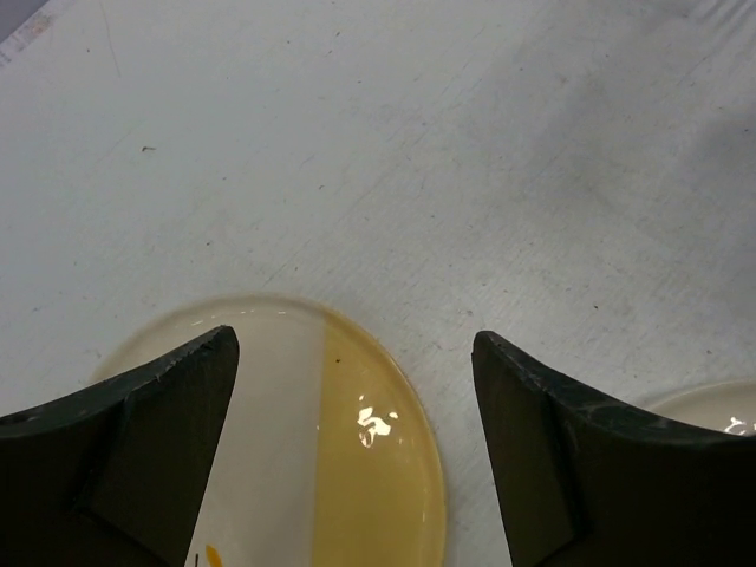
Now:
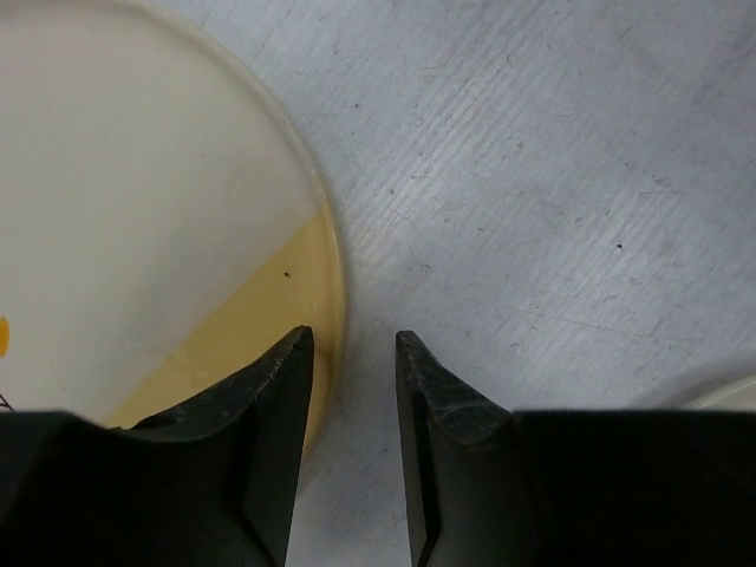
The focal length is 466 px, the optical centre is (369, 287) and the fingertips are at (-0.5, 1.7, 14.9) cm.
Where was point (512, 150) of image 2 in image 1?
[526, 246]
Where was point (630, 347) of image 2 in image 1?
[607, 374]
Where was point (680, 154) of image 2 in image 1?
[630, 255]
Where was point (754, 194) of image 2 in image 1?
[679, 281]
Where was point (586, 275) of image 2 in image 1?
[574, 324]
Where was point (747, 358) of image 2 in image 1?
[687, 385]
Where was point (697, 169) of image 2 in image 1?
[642, 264]
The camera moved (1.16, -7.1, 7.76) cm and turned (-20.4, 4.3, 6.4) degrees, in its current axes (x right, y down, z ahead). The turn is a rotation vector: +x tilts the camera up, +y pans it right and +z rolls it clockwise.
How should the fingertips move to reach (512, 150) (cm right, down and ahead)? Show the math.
In image 1: (526, 246)
Lens distortion: small
With the camera's turn undone = (526, 246) rotated by (20.4, -4.3, -6.4) degrees = (487, 51)
Shift in y = 51 − 150 = -99 px
Pixels from centre = 51 − 287 = -236 px
Depth = (focal length × move down − pixels from centre × move ahead) ÷ shift = (466 × (-7.1) − (-236) × 7.76) ÷ (-99) = (-3308.6 − (-1831.36)) ÷ (-99) = -1477.24 ÷ (-99) = 14.9 cm
Right of the camera = (x − centre x) × depth ÷ focal length = (512 − 369) × 14.9 ÷ 466 = 4.6 cm
Down from the camera = (y − centre y) × depth ÷ focal length = (150 − 287) × 14.9 ÷ 466 = -4.4 cm
From the fingertips = (right, down, depth) − fingertips = (4.6, -4.4, 14.9) − (-0.5, 1.7, 14.9) = (5.1, -6.1, 0.0) cm
If I closed now, would that point be between the fingertips? no
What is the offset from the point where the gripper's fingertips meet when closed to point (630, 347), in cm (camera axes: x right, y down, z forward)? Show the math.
In image 1: (607, 374)
Lens distortion: small
With the camera's turn undone = (607, 374) rotated by (20.4, -4.3, -6.4) degrees = (565, 182)
Shift in y = 182 − 347 = -165 px
Pixels from centre = 182 − 287 = -105 px
Depth = (focal length × move down − pixels from centre × move ahead) ÷ shift = (466 × (-7.1) − (-105) × 7.76) ÷ (-165) = (-3308.6 − (-814.8)) ÷ (-165) = -2493.8 ÷ (-165) = 15.1 cm
Right of the camera = (x − centre x) × depth ÷ focal length = (630 − 369) × 15.1 ÷ 466 = 8.5 cm
Down from the camera = (y − centre y) × depth ÷ focal length = (347 − 287) × 15.1 ÷ 466 = 1.9 cm
From the fingertips = (right, down, depth) − fingertips = (8.5, 1.9, 15.1) − (-0.5, 1.7, 14.9) = (9.0, 0.2, 0.2) cm
If I closed now, would that point be between the fingertips? no
